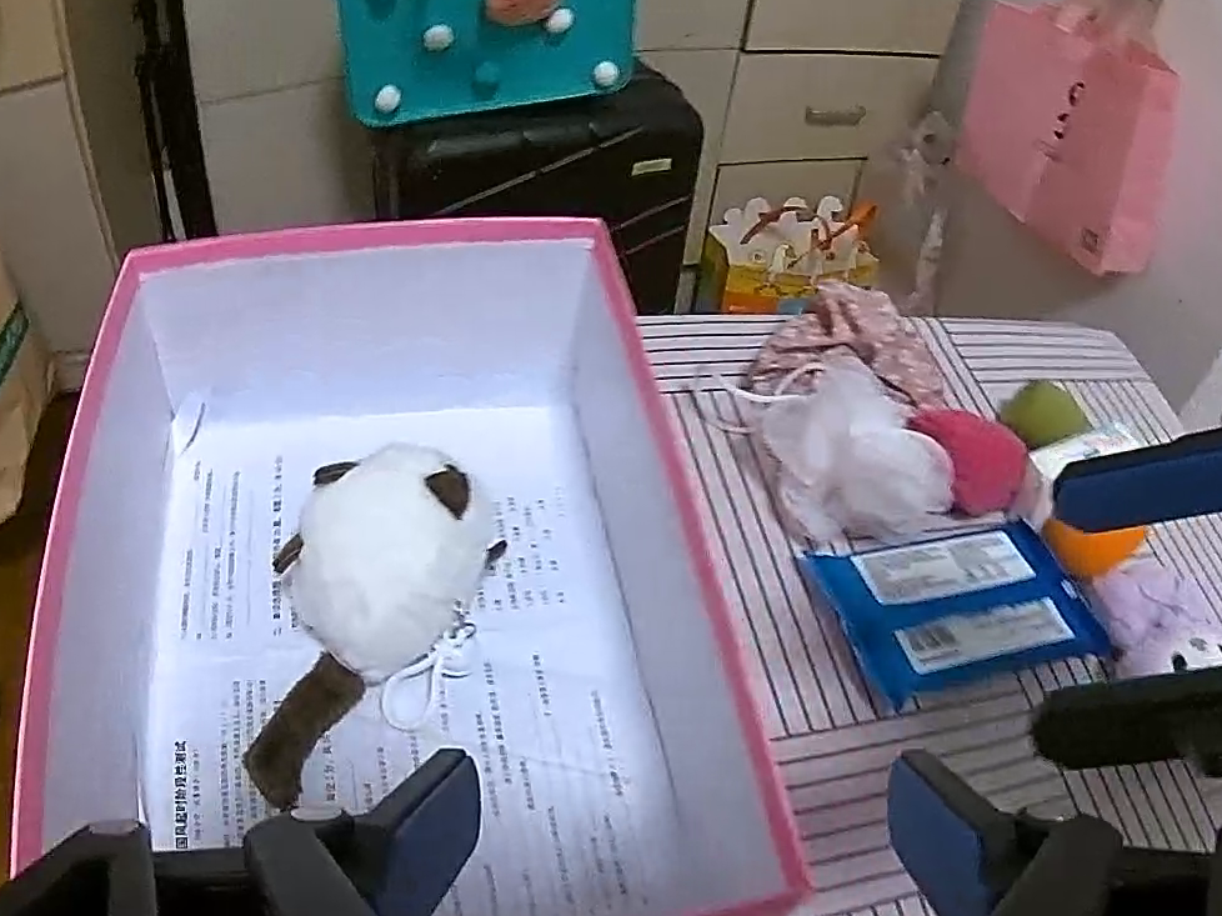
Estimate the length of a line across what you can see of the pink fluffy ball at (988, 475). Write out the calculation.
True size ≈ 5.9 cm
Edge pixels: (952, 409), (1008, 512)
Size in the image = sqrt((1008 - 952)^2 + (512 - 409)^2) = 117 px
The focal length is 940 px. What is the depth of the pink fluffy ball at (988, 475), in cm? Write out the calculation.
Depth = focal length * true size / size in the image = 940 * 5.9 / 117 = 47.4 cm
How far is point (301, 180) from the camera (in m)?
1.03
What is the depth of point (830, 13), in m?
1.12
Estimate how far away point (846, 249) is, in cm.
133.5
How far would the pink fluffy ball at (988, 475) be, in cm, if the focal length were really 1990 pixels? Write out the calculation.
Depth = focal length * true size / size in the image = 1990 * 5.9 / 117 = 100.4 cm
